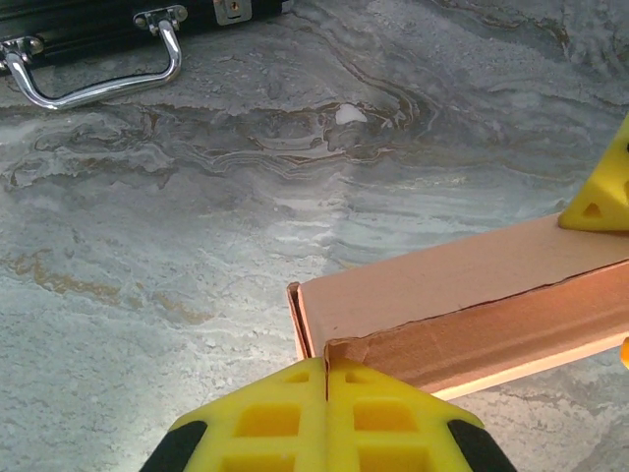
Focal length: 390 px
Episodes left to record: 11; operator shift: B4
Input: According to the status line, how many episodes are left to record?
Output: 11 episodes
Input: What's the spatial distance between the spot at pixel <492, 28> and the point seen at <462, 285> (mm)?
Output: 298
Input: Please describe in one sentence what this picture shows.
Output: Yellow gripper fingers are positioned at the end of a long piece of brown cardboard on a grey, marble-patterned surface, with part of a black case visible in the upper left corner.
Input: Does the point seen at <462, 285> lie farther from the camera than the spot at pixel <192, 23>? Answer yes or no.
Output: no
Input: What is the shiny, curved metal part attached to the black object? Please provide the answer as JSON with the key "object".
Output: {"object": "handle"}
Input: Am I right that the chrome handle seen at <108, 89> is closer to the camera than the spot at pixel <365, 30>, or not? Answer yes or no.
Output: yes
